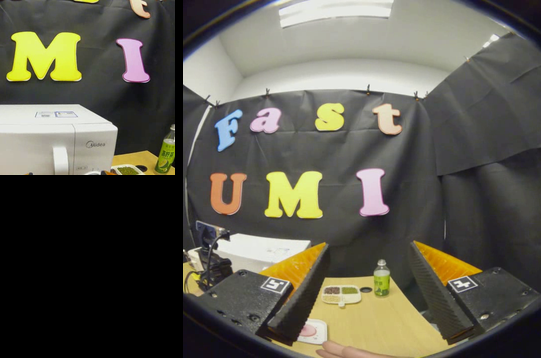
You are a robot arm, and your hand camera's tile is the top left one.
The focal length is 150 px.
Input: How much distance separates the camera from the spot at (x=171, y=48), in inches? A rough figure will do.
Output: Somewhere near 32 in.
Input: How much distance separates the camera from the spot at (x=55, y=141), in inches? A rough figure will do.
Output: Somewhere near 7 in.
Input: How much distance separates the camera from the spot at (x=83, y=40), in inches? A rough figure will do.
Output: Somewhere near 27 in.
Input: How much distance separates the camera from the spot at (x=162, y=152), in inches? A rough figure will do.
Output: Somewhere near 15 in.
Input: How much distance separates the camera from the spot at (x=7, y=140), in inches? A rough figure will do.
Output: Somewhere near 6 in.
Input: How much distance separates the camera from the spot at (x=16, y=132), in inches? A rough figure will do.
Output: Somewhere near 7 in.
